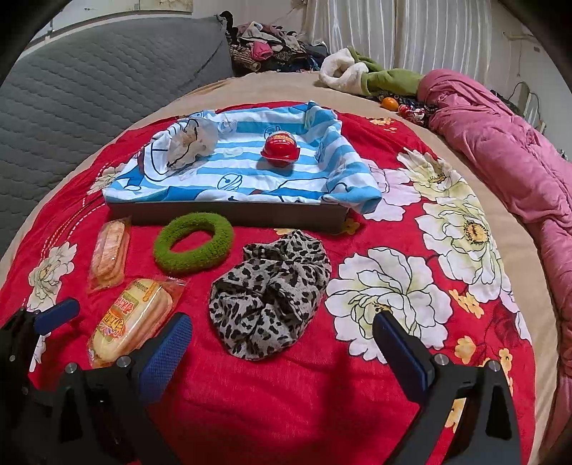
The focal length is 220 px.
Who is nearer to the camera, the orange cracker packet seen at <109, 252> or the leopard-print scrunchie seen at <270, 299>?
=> leopard-print scrunchie
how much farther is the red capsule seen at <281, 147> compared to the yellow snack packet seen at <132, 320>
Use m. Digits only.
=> 0.14
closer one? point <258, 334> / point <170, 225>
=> point <258, 334>
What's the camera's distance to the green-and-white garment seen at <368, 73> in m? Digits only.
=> 0.62
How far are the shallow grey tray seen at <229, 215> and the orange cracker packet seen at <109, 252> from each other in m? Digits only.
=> 0.14
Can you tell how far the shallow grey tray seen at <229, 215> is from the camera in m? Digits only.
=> 0.21
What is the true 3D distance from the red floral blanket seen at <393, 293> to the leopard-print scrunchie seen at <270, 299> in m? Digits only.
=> 0.10
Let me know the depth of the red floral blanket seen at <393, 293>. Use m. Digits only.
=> 0.16
